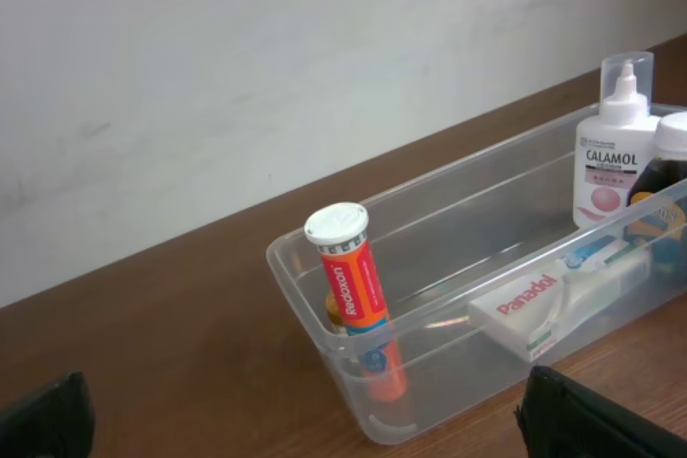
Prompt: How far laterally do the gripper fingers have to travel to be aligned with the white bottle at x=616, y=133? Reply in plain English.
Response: 22.4 centimeters to the right.

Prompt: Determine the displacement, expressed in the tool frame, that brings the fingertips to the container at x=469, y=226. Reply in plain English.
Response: It's 12.9 centimeters to the right, 8.1 centimeters down and 25.9 centimeters forward.

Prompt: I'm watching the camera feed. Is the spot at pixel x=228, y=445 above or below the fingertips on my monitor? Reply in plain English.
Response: The spot at pixel x=228, y=445 appears below the fingertips in the image.

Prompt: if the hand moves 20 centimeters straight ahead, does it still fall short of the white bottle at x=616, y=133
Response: Yes.

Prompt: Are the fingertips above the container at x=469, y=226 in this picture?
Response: No.

